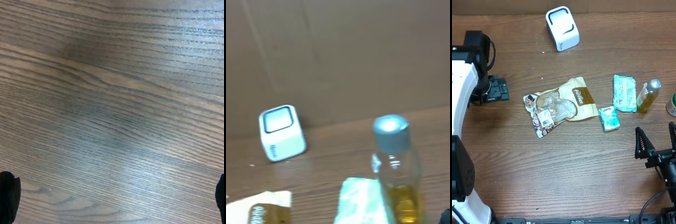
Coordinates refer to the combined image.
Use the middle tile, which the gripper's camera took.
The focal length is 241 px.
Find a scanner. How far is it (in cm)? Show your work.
Pixel: (281, 133)
Endpoints: (261, 139), (300, 127)
Apparent size = √((300 - 261)² + (139 - 127)²) = 41 px
True size ≈ 9.3 cm
Distance from the camera = focal length · true size / apparent size = 241 · 9.3 / 41 = 54.7 cm
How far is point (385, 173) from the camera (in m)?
0.215
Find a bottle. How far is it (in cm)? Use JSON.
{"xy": [397, 192], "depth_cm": 21.6}
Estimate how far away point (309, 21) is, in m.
0.550
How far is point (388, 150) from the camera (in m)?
0.208
